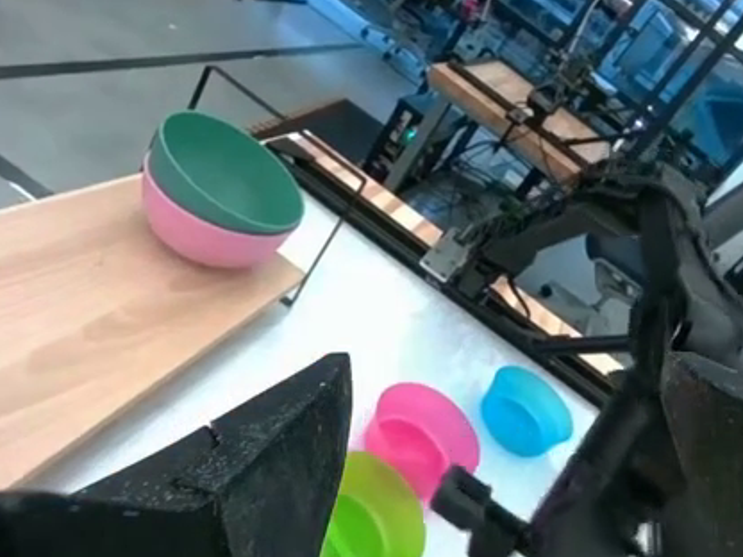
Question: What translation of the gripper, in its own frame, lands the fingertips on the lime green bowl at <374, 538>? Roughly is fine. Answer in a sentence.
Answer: Shift 8 cm to the left, 32 cm down and 29 cm forward.

